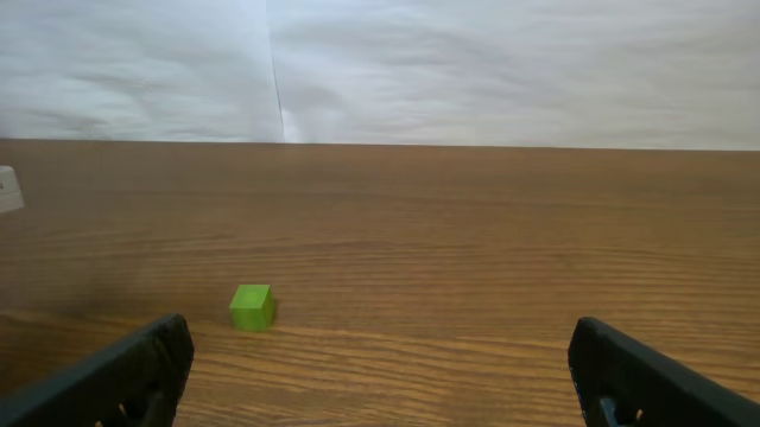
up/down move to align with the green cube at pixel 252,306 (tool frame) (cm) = 13.3 down
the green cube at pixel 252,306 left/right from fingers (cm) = 10.2 to the left
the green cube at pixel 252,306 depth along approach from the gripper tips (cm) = 16.1
